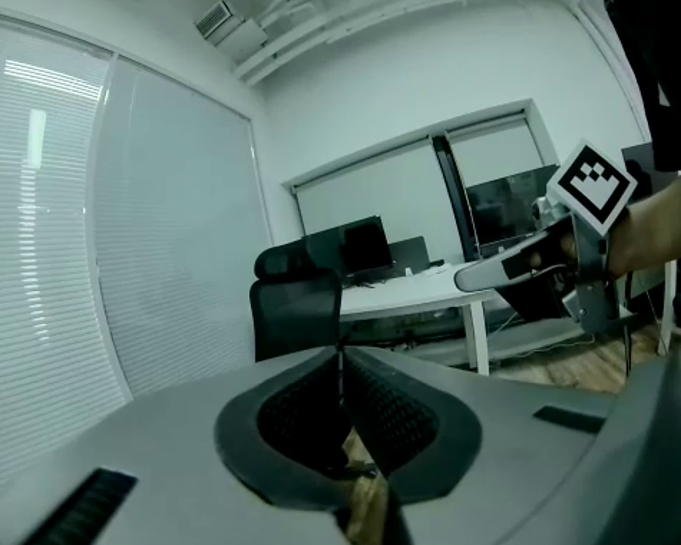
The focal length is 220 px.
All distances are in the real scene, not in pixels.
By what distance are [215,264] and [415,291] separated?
1196 mm

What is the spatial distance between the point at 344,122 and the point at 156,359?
223.1 cm

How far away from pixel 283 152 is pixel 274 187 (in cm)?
42.4

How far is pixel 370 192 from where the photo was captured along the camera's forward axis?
193.0cm

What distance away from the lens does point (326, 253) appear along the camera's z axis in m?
1.721

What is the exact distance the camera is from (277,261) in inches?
41.95

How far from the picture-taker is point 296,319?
0.983 metres

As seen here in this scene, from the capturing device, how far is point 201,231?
1.162 metres

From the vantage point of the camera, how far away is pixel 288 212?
2.093 m

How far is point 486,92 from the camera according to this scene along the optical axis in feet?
4.079

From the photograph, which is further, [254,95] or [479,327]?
[254,95]

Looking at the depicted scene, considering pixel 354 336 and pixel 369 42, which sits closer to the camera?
pixel 369 42

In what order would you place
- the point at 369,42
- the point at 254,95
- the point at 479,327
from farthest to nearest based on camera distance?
the point at 254,95 > the point at 369,42 > the point at 479,327

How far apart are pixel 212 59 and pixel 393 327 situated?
11.122 feet

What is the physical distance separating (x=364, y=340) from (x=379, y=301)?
1.482 meters

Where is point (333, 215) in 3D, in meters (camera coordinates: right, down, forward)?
(-0.071, -0.562, 2.090)

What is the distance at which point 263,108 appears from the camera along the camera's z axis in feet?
6.241

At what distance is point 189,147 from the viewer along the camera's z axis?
3.595 ft

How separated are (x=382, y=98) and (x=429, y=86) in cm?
44.2

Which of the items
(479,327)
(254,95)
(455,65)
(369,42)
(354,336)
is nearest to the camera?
(479,327)

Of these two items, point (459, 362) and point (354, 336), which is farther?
point (354, 336)

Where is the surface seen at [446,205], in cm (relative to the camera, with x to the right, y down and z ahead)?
(93.6, -56.6, 172.6)

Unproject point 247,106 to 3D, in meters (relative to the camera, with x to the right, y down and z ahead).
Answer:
(-0.938, -1.624, 1.669)
